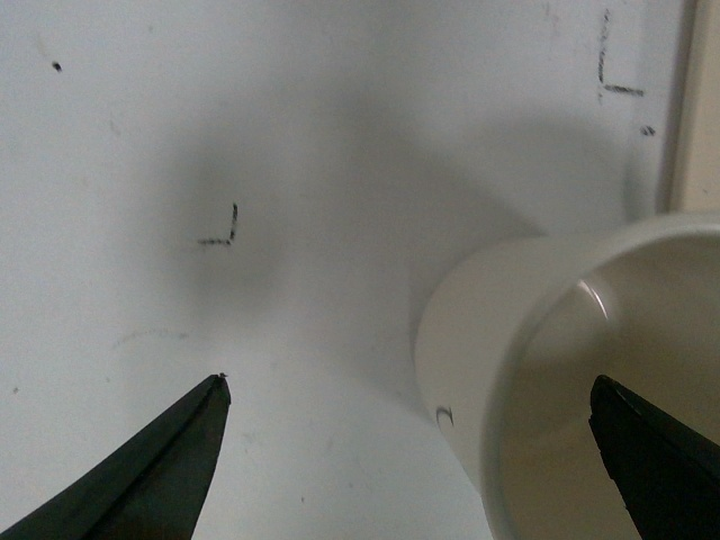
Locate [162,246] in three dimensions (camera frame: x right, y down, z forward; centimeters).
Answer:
(-7.2, -1.1, 16.2)

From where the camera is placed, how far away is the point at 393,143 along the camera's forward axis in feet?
0.559

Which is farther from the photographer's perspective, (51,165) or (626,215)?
(626,215)

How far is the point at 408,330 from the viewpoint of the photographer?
172 millimetres

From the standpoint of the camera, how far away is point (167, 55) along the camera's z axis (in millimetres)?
161

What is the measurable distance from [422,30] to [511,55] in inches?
1.43

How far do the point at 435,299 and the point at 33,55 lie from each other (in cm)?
16.8

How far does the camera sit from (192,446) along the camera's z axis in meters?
0.083

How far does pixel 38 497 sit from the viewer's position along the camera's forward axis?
162mm

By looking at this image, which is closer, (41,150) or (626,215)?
(41,150)

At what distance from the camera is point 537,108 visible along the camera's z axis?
0.176m

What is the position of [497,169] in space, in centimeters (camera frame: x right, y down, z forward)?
(5.4, -4.2, 17.5)

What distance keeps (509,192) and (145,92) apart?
0.141 meters

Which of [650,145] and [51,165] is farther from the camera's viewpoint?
[650,145]

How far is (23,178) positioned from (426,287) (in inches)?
5.93

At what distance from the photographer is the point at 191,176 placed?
0.164 metres

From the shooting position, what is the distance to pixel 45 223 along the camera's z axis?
0.158 m
